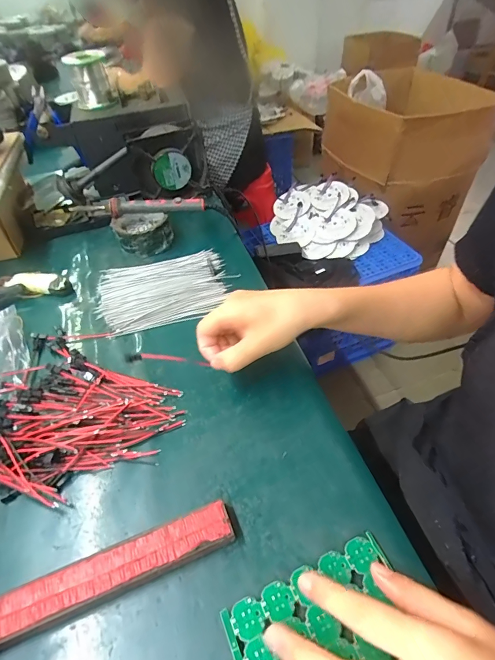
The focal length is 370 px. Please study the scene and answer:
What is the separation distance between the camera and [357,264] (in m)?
1.051

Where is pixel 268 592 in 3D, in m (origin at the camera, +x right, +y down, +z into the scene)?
(0.015, 0.183, 0.258)

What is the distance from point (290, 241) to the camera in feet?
3.629

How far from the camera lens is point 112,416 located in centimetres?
35.3

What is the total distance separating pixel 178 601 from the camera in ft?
0.868

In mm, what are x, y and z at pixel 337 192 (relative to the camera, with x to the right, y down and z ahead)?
(277, -423, 1137)

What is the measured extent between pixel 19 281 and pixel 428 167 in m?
1.164

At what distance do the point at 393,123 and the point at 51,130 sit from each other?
103.2 cm

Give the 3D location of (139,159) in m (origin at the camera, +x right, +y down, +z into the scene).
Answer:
(-0.167, -0.265, 0.575)

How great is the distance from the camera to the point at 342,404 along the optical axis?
3.974 ft

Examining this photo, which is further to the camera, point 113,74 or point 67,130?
point 113,74

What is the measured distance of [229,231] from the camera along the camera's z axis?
0.590 metres

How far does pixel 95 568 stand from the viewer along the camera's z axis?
0.267 m

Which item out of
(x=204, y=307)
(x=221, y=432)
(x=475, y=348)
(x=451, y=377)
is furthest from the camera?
(x=451, y=377)

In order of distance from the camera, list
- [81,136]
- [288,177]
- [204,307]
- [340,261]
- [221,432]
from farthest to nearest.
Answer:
[288,177], [340,261], [81,136], [204,307], [221,432]

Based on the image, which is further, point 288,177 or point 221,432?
point 288,177

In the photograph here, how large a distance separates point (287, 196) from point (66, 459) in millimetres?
1066

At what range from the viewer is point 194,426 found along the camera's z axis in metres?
0.359

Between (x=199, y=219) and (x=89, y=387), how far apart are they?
337mm

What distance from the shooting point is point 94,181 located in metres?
0.608

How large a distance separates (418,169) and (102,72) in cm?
94.8

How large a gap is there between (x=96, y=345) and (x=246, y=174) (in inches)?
38.76

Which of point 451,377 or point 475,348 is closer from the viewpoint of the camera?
point 475,348
